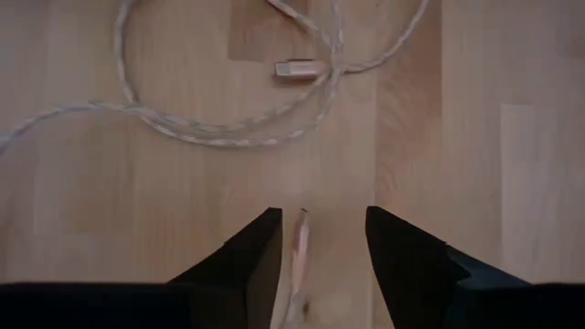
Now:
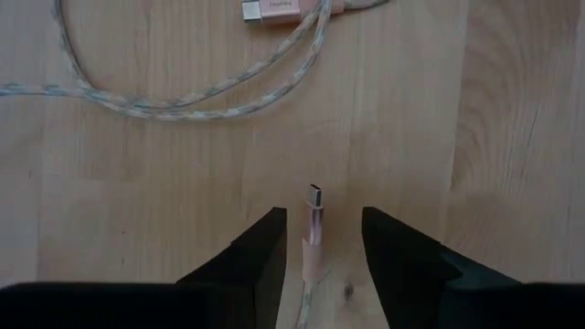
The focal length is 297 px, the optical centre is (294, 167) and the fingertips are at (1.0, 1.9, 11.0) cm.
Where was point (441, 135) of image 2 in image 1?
[364, 181]
